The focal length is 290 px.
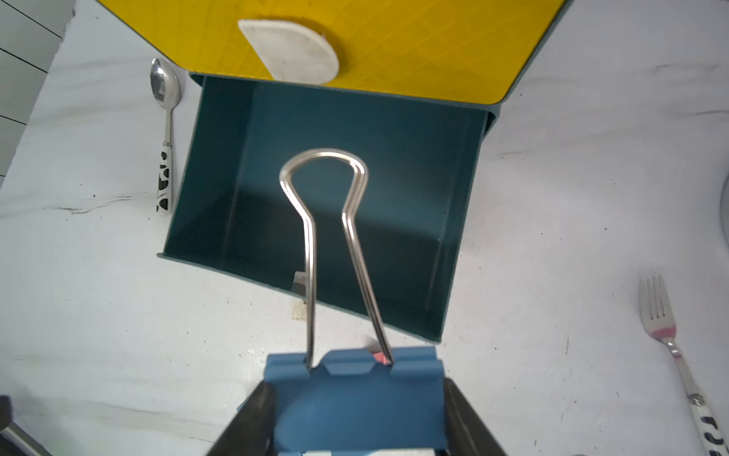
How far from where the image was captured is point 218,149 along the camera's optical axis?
22.2 cm

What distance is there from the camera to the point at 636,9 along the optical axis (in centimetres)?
28.6

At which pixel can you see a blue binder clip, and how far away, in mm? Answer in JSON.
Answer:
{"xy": [353, 373], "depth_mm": 81}

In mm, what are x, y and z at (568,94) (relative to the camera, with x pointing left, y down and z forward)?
(-200, -121, 287)

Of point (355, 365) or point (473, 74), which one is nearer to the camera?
point (355, 365)

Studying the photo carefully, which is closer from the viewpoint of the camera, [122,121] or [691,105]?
[691,105]

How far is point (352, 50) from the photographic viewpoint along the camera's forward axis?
0.122 m

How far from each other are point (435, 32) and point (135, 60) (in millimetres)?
447

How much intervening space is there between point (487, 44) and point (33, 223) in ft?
1.836

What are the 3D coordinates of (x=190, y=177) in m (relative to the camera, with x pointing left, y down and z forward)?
(0.124, -0.033, 0.202)

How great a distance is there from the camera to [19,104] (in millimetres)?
401

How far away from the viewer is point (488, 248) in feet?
0.926

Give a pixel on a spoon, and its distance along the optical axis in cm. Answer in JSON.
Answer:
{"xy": [165, 86], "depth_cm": 34.6}

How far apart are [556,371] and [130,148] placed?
1.734ft

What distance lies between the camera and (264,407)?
3.06 inches

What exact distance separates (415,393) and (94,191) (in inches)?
18.44

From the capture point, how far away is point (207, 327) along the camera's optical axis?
0.319m

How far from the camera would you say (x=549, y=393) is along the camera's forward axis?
10.28 inches

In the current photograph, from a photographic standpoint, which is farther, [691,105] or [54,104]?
[54,104]

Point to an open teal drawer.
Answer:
[234, 271]
